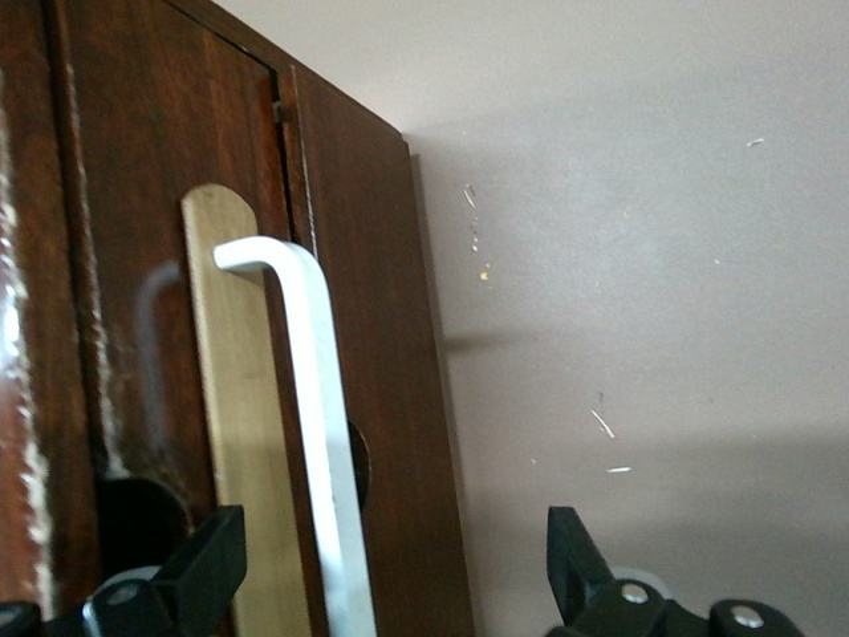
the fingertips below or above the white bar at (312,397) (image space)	Below.
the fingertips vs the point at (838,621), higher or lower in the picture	Higher.
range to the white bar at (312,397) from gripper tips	0.05 metres.
